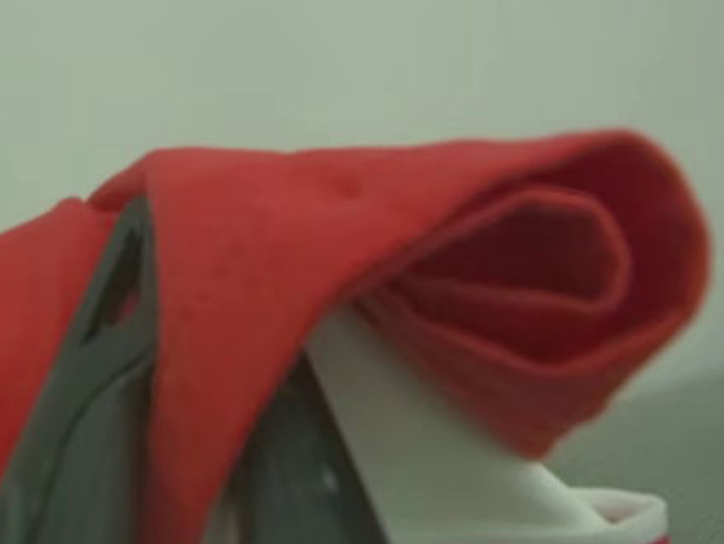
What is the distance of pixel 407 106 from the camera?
59.0 cm

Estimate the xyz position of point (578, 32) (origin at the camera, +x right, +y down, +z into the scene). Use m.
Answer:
(0.170, -0.192, 0.668)

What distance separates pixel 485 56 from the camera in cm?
61.9

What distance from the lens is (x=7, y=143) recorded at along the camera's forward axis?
417 millimetres

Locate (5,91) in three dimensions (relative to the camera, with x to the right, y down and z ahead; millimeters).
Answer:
(-195, -100, 406)

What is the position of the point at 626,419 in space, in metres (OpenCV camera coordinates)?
(0.224, 0.126, 0.768)

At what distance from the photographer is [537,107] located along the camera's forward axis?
2.205 feet

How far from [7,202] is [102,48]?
4.21 inches

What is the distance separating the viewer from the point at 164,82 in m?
0.465

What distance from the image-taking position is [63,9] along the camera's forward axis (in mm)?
409

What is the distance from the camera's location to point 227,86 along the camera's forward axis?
49.3 centimetres

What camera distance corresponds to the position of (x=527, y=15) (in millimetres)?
629

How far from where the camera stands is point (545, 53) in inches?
25.81
